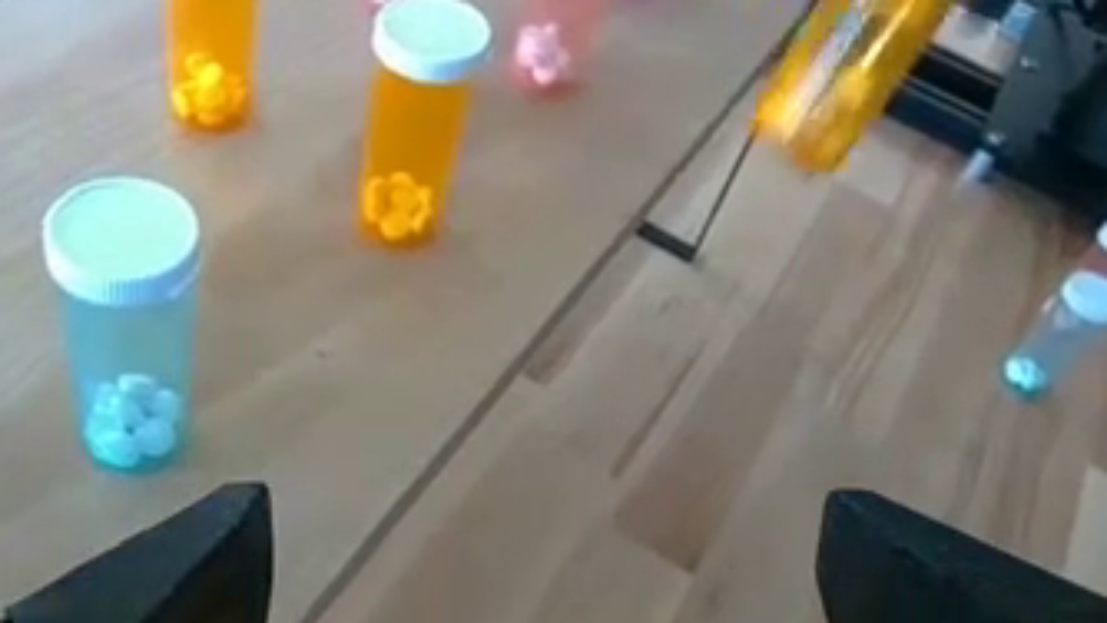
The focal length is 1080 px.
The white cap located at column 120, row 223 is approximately 2.6cm in width.
